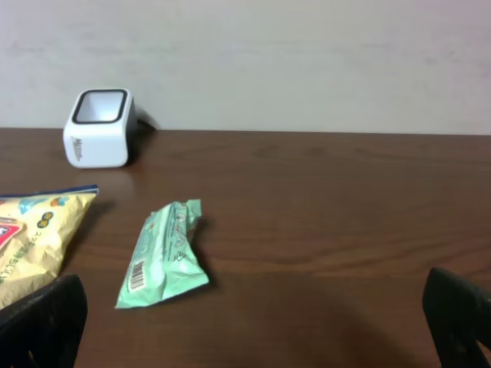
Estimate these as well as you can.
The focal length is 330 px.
Give a pixel on a green packet, and its distance along the optical axis in centimeters. x=165, y=255, 28.7 cm
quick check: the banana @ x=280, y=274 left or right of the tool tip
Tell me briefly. I don't see the banana anywhere in the frame.
